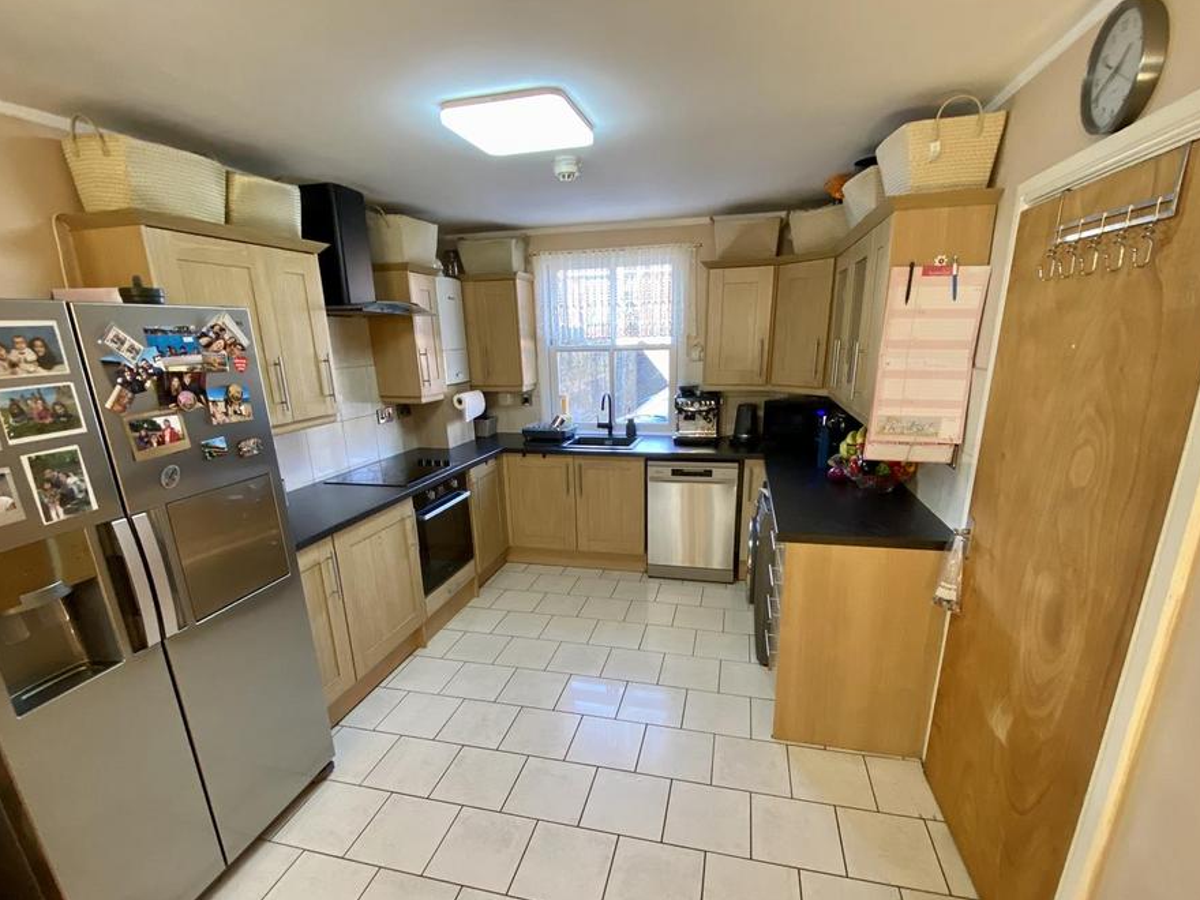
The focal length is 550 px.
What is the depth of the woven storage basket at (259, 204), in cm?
216.4
